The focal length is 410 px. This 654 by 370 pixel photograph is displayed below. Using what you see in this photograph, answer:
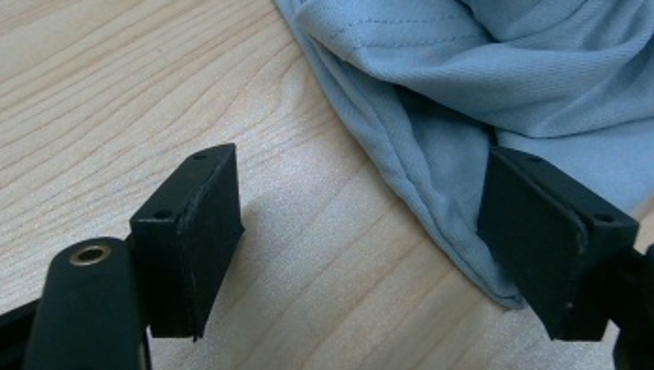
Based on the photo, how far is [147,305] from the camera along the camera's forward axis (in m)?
0.069

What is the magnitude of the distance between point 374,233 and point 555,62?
56 millimetres

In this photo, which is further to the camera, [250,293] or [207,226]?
[250,293]

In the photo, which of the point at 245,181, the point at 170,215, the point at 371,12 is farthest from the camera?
the point at 245,181

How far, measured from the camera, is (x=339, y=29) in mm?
89

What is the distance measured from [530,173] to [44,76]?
0.467 ft

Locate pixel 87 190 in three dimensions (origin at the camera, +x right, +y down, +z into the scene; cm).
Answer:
(-6.5, 0.2, 11.0)

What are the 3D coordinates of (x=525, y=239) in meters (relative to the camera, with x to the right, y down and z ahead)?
(0.037, 0.010, 0.075)

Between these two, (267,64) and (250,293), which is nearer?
(250,293)

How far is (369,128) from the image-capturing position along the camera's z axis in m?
0.100

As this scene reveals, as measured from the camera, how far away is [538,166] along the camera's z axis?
0.079 m

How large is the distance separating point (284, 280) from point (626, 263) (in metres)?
0.068

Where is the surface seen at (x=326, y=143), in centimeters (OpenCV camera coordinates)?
(0.0, -1.2, 11.7)

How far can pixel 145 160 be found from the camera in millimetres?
114

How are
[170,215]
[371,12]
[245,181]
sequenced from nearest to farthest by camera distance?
1. [170,215]
2. [371,12]
3. [245,181]

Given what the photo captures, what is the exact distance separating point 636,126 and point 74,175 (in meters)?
0.143

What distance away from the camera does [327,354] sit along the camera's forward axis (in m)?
0.092

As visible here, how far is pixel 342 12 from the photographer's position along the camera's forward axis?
3.49 inches

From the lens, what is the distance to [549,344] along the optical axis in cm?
9.3

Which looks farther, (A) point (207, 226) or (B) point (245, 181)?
(B) point (245, 181)

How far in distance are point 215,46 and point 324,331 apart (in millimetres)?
96

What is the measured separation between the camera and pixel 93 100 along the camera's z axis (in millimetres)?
124
